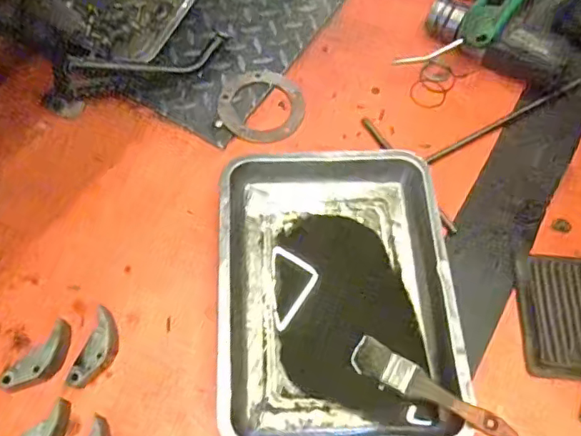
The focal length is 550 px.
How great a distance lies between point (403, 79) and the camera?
2.656ft

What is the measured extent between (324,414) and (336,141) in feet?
1.18

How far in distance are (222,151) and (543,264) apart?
0.42 metres

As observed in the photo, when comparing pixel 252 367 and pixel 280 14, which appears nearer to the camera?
pixel 252 367

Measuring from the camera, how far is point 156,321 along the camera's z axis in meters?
0.62

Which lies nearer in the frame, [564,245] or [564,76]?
[564,245]

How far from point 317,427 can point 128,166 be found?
15.95 inches

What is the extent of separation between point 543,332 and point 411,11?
20.67 inches

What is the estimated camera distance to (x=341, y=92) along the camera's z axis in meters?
0.79

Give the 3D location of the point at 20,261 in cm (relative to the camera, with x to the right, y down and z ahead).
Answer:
(-32.1, 5.1, 64.8)

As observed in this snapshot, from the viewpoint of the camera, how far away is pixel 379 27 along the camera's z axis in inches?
33.79

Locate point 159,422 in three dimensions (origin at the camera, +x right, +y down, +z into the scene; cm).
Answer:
(-13.6, 21.2, 57.2)

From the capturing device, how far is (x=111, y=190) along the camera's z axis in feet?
2.33

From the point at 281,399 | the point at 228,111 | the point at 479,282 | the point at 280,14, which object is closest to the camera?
the point at 281,399

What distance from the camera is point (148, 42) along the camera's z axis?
80.1 cm

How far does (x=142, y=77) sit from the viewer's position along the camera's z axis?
0.77 meters

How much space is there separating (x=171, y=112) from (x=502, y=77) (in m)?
0.47

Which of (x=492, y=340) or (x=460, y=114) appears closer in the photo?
(x=492, y=340)

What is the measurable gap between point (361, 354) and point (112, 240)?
33.1 centimetres

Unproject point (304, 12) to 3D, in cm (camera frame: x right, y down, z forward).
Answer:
(2.1, -32.4, 87.6)

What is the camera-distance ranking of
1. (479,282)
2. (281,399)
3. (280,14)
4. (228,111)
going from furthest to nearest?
(280,14) > (228,111) > (479,282) > (281,399)

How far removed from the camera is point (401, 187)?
0.69m

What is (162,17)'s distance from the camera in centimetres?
82.9
